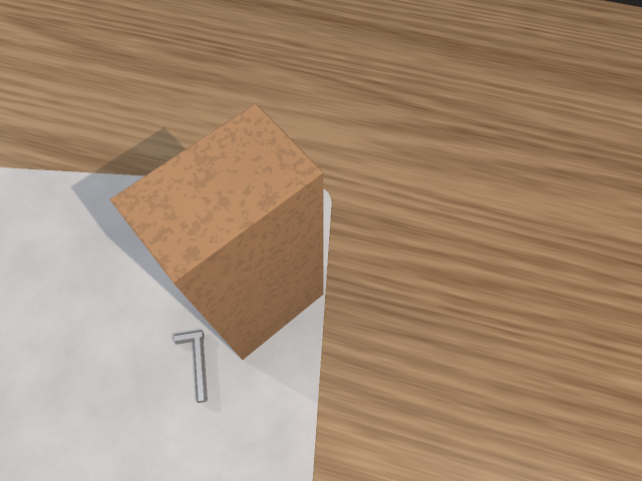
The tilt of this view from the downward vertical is 23°.
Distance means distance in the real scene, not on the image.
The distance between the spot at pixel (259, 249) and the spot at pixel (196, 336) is 16.7 cm.
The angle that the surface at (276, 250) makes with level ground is 90°.
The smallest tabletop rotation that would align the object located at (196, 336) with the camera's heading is 9°.
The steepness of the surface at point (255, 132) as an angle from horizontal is 0°.
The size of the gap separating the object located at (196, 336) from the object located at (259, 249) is 0.9 cm.
